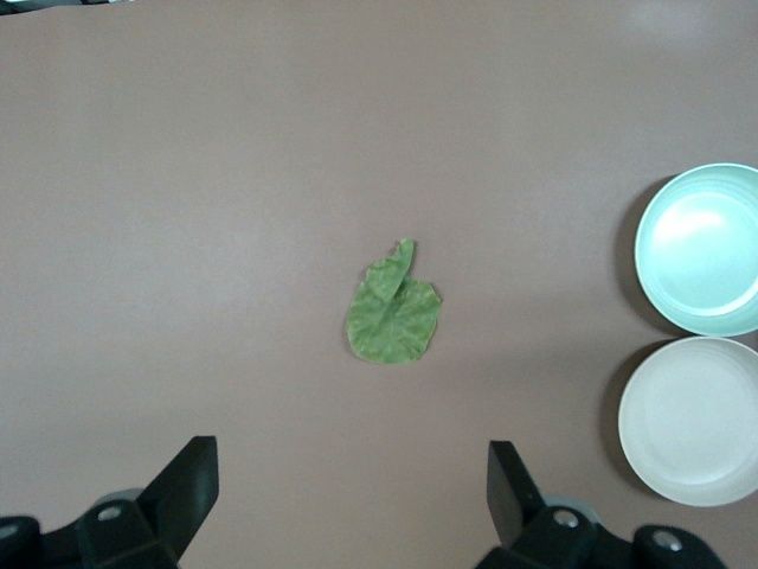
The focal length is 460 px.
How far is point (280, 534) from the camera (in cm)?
55.3
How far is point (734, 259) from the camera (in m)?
0.539
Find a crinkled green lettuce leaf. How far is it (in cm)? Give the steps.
Position in the image: (393, 313)
Edge pixels: (358, 286), (436, 320)
Span in pixels = sqrt((436 - 358)^2 + (320 - 286)^2) = 85 px
Physical span ≈ 10.1 cm
Distance = focal length * physical span / span in pixels = 460 * 10.1 / 85 = 54.7 cm
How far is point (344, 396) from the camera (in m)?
0.551
